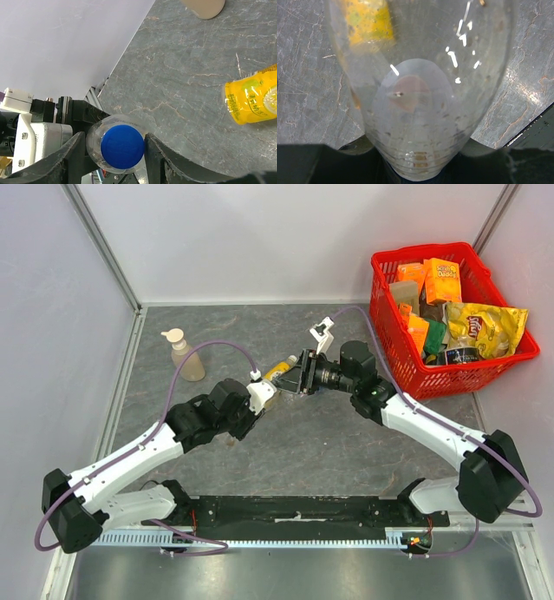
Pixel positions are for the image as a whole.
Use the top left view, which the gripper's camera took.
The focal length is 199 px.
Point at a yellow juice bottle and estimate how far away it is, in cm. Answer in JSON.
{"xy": [254, 100], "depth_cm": 25.3}
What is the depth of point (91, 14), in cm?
62.6
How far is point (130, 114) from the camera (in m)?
0.550
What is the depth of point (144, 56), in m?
0.565
